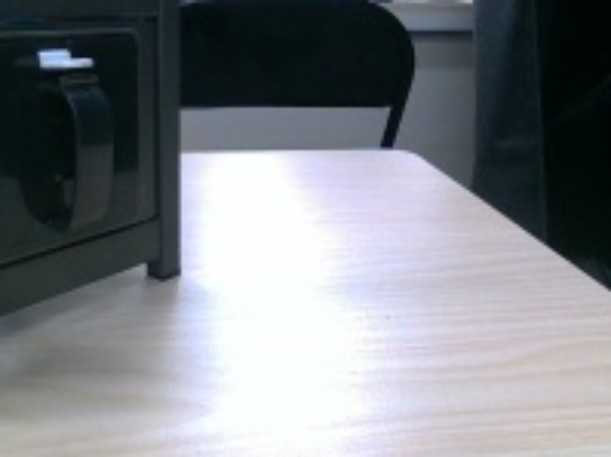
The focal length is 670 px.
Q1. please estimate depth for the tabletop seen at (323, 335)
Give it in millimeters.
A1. That's 219 mm.

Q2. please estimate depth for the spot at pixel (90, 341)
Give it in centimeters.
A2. Looks like 20.6 cm.

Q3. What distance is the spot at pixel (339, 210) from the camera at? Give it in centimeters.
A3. Its depth is about 34.6 cm.

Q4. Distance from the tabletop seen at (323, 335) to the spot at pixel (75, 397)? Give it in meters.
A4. Roughly 0.080 m in a straight line.

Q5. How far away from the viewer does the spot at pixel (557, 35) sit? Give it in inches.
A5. The depth is 53.0 in.

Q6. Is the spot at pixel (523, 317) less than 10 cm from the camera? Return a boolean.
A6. false

